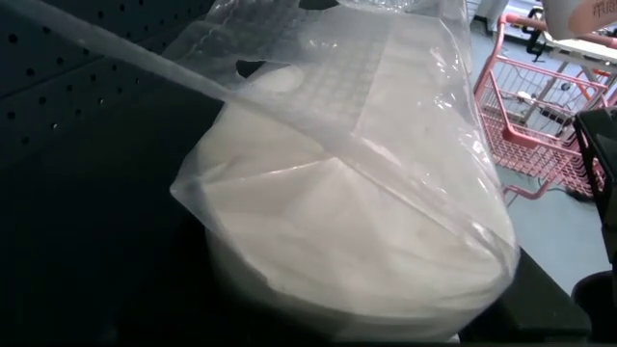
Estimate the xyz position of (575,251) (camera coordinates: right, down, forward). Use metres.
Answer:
(1.315, 0.352, 1.542)

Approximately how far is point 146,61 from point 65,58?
0.261 feet

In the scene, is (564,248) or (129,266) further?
(564,248)

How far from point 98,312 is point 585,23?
0.716m

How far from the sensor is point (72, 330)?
0.188m

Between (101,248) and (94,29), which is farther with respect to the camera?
(94,29)

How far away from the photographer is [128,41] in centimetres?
32.4

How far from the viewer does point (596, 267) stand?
1.474 m

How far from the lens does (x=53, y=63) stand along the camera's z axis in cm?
26.8

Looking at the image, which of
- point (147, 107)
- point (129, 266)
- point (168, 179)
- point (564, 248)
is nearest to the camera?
point (129, 266)

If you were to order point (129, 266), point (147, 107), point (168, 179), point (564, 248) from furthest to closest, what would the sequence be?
point (564, 248) > point (147, 107) > point (168, 179) > point (129, 266)

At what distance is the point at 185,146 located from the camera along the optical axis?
0.993 ft

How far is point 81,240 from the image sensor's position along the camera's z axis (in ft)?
0.746

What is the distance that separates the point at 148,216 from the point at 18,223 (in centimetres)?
8.8

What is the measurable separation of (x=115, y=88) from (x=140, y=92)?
2.9 cm

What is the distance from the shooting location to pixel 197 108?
344mm

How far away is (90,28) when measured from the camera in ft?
0.941

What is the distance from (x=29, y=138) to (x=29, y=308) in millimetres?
152

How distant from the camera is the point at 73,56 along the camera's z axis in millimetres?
281

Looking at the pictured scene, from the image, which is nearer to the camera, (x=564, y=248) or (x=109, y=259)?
(x=109, y=259)

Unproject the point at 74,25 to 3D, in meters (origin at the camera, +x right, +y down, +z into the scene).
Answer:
(-0.202, -0.134, 0.273)

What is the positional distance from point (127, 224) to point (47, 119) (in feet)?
0.430

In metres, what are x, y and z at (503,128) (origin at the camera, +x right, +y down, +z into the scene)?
(0.560, -0.144, 0.895)
